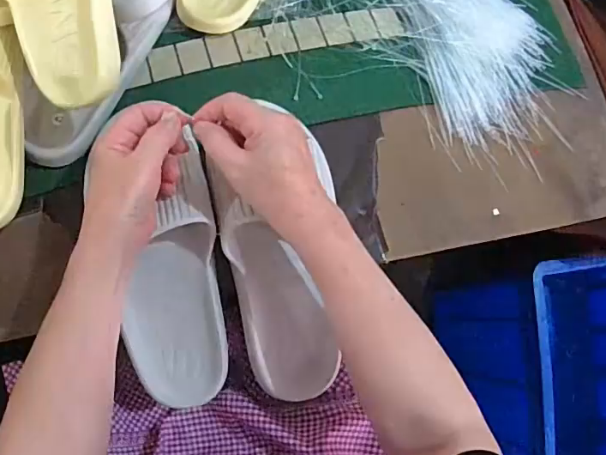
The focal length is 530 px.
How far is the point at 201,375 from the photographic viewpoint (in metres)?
0.44

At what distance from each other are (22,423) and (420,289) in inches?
36.17

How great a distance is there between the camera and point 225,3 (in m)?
0.51

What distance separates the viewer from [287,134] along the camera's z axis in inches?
14.91

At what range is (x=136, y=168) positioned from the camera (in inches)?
14.30

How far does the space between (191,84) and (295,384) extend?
316 mm

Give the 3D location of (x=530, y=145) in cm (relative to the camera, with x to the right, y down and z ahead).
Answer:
(25.7, -9.9, 54.9)

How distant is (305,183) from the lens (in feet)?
1.23

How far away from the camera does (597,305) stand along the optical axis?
0.98 metres

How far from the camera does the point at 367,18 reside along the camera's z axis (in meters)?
0.55

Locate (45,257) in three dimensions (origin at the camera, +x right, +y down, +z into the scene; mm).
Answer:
(-244, 24, 458)

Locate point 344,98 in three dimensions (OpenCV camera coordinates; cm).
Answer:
(4.4, -13.1, 52.3)

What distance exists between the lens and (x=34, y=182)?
0.46 meters

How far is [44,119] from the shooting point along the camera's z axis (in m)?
0.46
